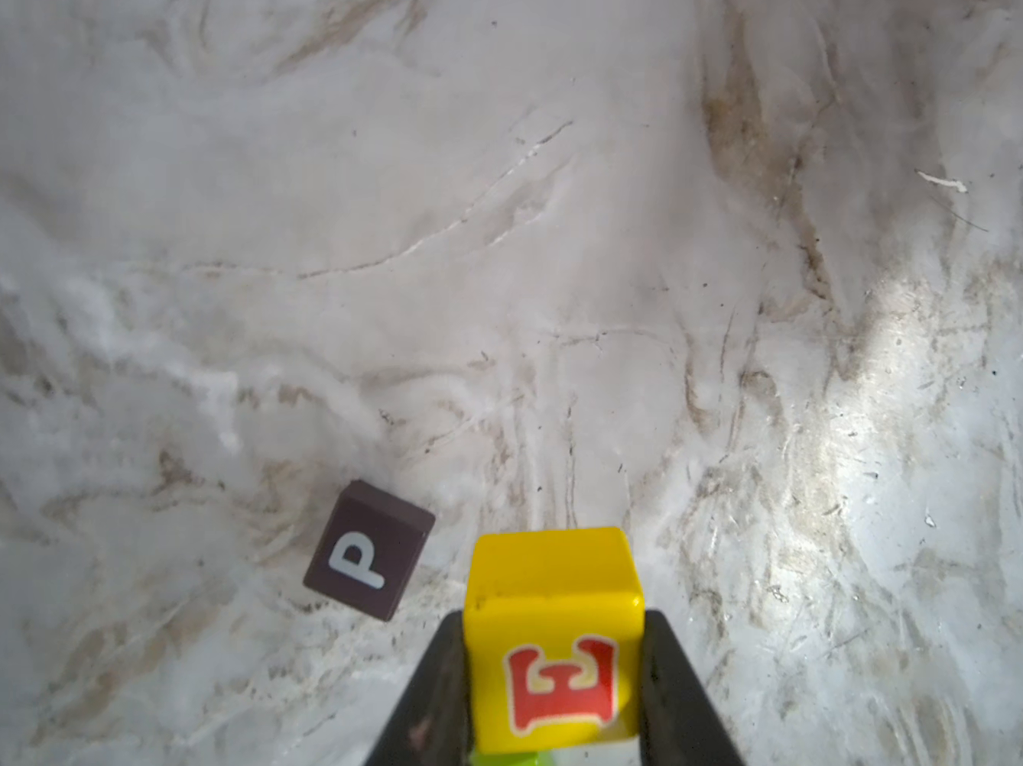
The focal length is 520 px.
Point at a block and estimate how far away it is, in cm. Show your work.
Location: (553, 601)
Edge pixels: (465, 646), (642, 634)
Size in pixels = √((642 - 465)² + (646 - 634)²) = 177 px
True size ≈ 2.9 cm
Distance from the camera = focal length · true size / size in pixels = 520 · 2.9 / 177 = 8.5 cm
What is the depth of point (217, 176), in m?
0.162
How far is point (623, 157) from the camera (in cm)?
17.0
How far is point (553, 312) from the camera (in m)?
0.171
